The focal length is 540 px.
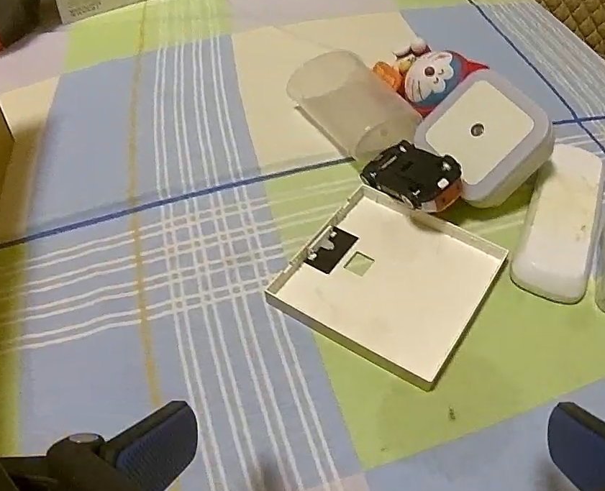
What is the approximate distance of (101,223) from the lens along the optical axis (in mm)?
292

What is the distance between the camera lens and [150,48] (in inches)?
16.06

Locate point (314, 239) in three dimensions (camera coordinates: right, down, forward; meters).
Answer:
(0.006, -0.003, 0.265)

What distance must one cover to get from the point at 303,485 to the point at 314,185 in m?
0.17

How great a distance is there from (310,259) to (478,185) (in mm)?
93

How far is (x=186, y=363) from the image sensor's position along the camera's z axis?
0.768 ft

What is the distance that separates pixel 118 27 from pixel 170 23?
0.05 m

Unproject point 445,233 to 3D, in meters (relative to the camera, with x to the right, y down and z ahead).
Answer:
(0.074, -0.006, 0.272)

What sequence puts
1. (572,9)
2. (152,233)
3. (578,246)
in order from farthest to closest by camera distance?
(572,9), (152,233), (578,246)

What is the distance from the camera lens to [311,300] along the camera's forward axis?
251mm

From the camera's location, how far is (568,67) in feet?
1.23

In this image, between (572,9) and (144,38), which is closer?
(144,38)

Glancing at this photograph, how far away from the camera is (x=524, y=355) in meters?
0.23

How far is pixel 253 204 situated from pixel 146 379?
113 millimetres

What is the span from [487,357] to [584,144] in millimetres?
183

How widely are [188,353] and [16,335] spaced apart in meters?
0.10

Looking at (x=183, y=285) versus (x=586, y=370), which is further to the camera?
(x=183, y=285)

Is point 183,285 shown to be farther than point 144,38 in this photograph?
No

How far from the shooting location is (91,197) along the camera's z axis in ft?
1.00

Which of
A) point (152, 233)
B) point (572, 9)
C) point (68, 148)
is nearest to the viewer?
point (152, 233)

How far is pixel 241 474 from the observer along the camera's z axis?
200 millimetres

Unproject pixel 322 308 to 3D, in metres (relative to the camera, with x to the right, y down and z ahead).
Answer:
(0.009, 0.029, 0.248)

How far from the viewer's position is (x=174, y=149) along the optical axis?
0.33 metres
